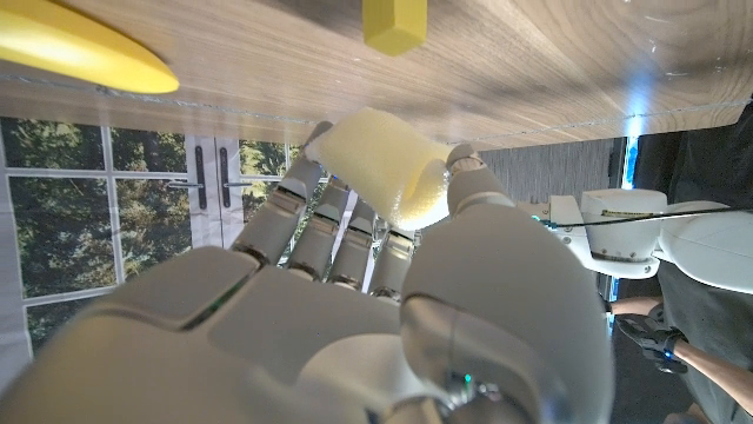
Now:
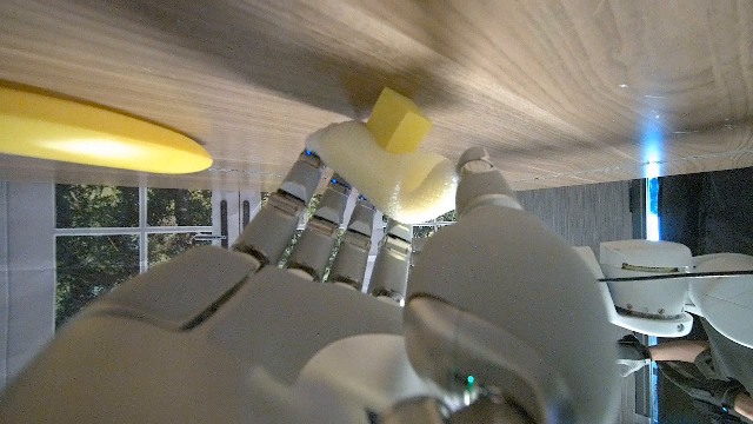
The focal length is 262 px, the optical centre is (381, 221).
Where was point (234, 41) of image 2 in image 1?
out of view
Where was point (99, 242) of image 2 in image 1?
[60, 184]
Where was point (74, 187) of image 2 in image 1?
[23, 122]
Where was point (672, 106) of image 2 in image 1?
[670, 35]
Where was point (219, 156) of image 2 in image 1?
[188, 82]
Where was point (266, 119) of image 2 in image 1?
[237, 27]
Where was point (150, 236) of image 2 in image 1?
[118, 181]
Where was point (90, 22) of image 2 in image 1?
out of view
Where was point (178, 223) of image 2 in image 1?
[149, 168]
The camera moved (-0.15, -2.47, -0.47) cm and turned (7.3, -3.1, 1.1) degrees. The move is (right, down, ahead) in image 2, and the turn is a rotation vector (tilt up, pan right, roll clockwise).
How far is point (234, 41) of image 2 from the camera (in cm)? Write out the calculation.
Same point in image 1: out of view, so can't triangulate
Depth ≈ 11.8 cm
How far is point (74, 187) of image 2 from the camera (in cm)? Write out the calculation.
Same point in image 1: (23, 122)
Lens distortion: small, but non-square pixels can throw off triangulation
Depth ≈ 48.4 cm
